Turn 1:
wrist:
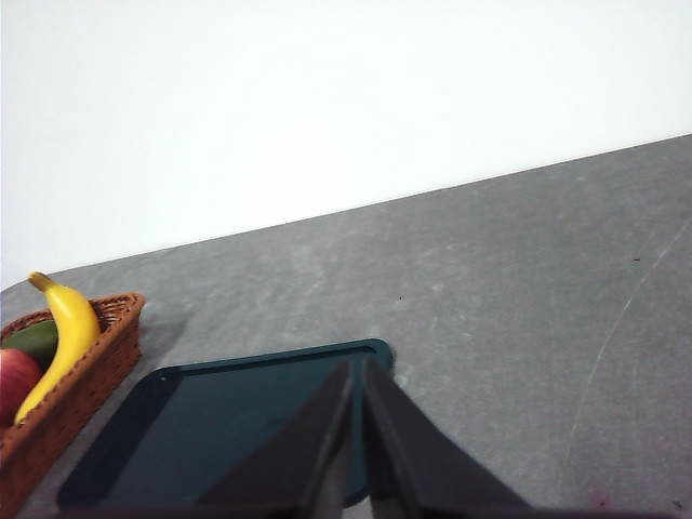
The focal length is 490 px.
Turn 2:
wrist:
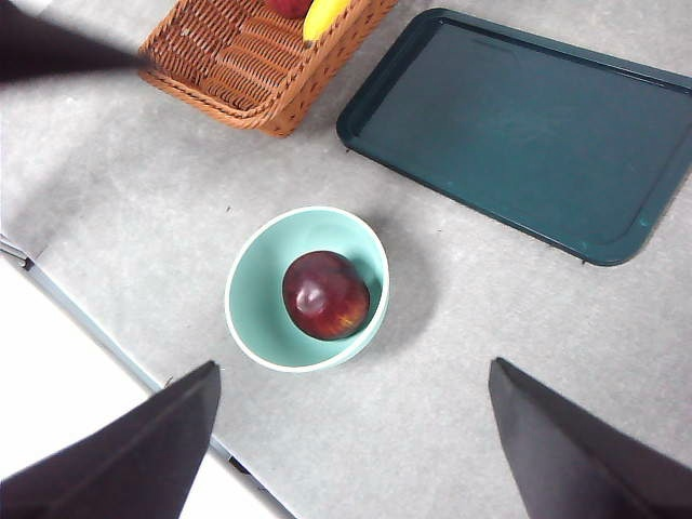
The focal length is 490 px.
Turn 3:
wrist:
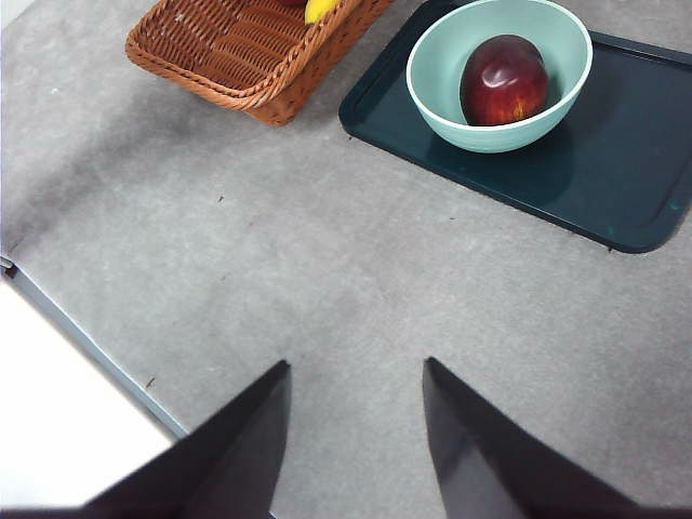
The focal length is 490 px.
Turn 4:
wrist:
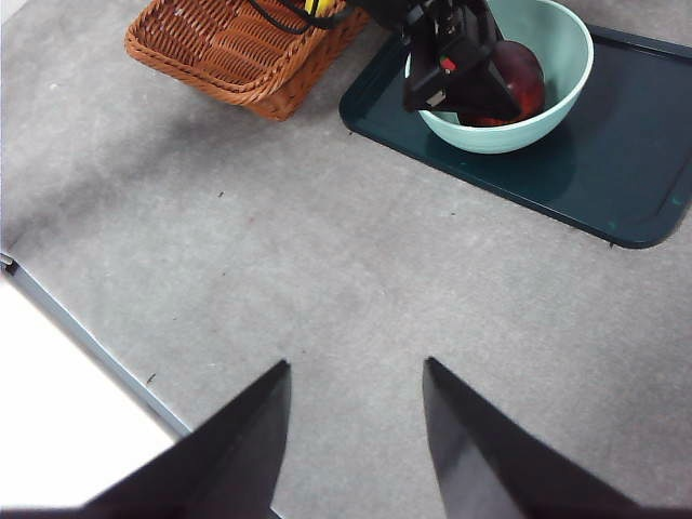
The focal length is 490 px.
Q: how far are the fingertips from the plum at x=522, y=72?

The distance separating the plum at x=522, y=72 from the fingertips is 26.5 centimetres.

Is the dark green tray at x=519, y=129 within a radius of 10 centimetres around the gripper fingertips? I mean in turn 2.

no

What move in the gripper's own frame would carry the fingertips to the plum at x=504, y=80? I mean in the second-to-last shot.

I can touch the plum at x=504, y=80 with my fingertips by moving 9.7 centimetres to the right, 6.5 centimetres up and 23.4 centimetres forward.

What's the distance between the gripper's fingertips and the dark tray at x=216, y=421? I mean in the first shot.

The gap from the gripper tips to the dark tray at x=216, y=421 is around 33.8 centimetres.

